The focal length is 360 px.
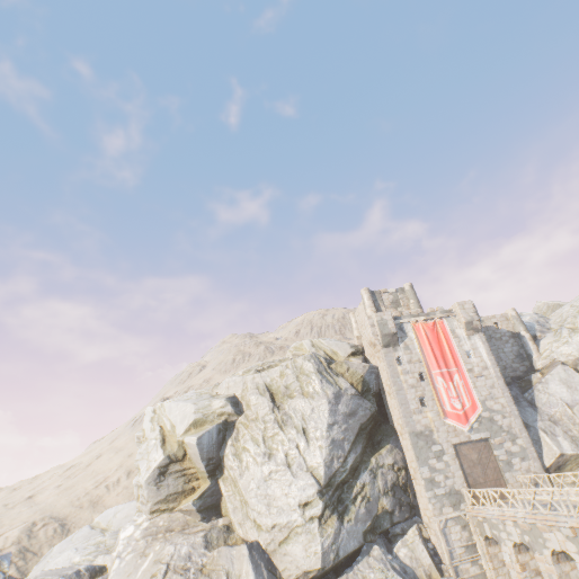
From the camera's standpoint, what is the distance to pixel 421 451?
24.8m

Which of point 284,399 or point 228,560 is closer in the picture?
point 228,560

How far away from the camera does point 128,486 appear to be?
48475 mm

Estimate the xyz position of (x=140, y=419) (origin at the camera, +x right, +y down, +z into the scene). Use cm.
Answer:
(-2913, 2590, 7189)

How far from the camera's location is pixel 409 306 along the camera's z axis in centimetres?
3649

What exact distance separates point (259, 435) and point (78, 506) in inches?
1343

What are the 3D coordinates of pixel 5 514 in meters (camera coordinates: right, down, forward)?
(-35.95, 28.74, 46.96)

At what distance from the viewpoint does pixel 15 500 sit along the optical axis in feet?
174

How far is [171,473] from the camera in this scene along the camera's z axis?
2717 cm

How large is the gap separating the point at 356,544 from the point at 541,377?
818 inches

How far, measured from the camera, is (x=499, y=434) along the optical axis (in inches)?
1012

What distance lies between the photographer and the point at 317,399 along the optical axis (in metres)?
26.6

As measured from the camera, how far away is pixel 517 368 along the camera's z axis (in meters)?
31.5

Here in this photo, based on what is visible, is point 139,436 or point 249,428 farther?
point 139,436

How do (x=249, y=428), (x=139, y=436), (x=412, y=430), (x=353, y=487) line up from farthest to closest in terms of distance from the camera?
(x=139, y=436), (x=249, y=428), (x=412, y=430), (x=353, y=487)

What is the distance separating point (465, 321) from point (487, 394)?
6016mm

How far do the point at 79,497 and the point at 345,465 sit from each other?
41.6m

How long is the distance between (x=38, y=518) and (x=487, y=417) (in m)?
47.8

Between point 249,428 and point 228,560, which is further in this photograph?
point 249,428

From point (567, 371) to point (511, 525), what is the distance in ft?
51.8

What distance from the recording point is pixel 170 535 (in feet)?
79.5

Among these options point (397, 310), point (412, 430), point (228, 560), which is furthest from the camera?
point (397, 310)

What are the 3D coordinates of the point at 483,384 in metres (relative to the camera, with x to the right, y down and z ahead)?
(15.34, 7.59, 27.50)
